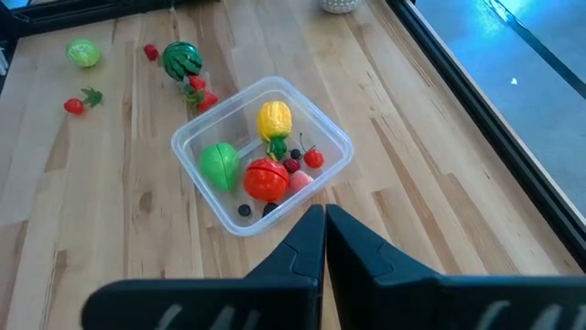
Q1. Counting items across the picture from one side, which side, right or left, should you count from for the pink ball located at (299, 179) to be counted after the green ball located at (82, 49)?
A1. left

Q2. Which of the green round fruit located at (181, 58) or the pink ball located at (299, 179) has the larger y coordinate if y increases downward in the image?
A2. the pink ball

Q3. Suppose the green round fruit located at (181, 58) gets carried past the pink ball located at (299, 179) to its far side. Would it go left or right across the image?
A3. right

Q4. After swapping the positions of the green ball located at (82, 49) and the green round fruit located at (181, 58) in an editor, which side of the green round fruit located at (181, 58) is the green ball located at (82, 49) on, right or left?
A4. right

